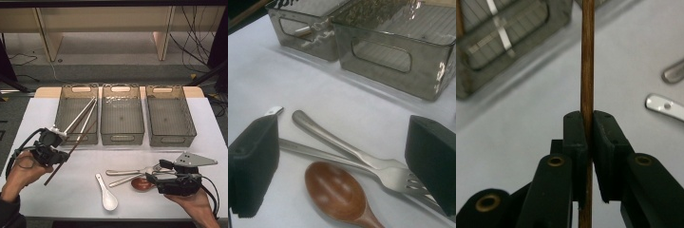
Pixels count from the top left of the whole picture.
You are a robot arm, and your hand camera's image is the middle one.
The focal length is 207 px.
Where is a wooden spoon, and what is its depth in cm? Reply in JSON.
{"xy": [336, 189], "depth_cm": 17.8}
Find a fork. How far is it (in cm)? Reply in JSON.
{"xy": [389, 173], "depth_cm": 19.7}
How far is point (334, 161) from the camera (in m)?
0.219
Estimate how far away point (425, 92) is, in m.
0.242
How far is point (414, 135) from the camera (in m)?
0.092
